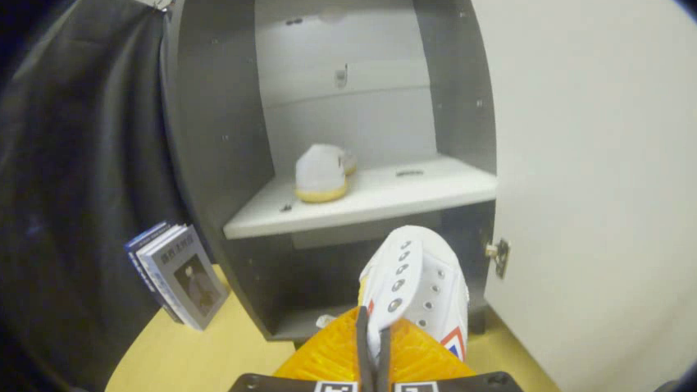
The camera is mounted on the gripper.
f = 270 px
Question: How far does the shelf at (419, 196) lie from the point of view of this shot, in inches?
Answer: About 11.2 inches from the camera.

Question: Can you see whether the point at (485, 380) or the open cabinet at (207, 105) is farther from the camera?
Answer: The open cabinet at (207, 105) lies farther out.

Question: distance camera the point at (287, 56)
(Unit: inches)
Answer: It's roughly 17.4 inches from the lens.

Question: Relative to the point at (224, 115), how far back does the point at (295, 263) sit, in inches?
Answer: About 7.7 inches further away.

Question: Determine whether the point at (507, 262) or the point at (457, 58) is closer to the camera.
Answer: It's the point at (507, 262).

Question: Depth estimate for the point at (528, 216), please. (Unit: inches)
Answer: The point at (528, 216) sits about 8.9 inches away.

